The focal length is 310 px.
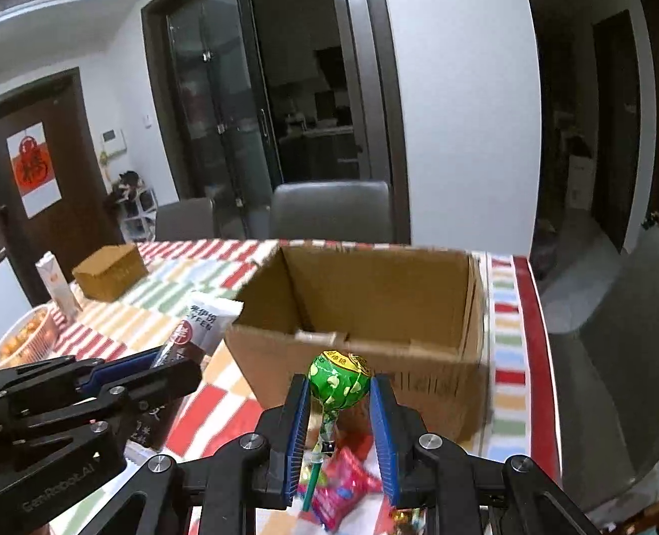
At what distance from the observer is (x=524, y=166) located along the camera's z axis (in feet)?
3.507

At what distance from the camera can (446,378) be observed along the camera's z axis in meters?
0.201

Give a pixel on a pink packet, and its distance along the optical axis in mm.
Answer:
(343, 488), 224 mm

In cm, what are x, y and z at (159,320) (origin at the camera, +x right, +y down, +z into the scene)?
(-35.1, 10.2, 56.3)

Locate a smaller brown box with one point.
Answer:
[109, 272]

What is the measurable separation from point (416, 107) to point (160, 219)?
1115mm

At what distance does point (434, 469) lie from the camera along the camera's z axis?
0.063 m

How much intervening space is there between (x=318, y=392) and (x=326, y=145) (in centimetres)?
364.2

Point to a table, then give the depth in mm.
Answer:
(521, 355), 348 mm

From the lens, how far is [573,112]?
2.295m

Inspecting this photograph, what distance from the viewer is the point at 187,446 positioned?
30.7cm

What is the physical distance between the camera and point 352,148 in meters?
3.324

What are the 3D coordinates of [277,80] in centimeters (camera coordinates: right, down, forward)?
(-66.2, -237.5, 336.3)

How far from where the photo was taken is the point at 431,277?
0.328 metres

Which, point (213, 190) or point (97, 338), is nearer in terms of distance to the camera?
point (97, 338)

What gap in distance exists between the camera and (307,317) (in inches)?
17.10

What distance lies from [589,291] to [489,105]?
4.393 feet

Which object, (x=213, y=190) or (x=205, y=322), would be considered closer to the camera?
(x=205, y=322)

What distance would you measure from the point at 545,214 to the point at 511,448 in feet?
9.936

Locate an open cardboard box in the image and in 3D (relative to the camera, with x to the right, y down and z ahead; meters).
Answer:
[360, 325], at (0.042, 0.077, 0.406)

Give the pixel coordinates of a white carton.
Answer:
(56, 283)

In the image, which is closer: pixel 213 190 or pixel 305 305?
pixel 305 305
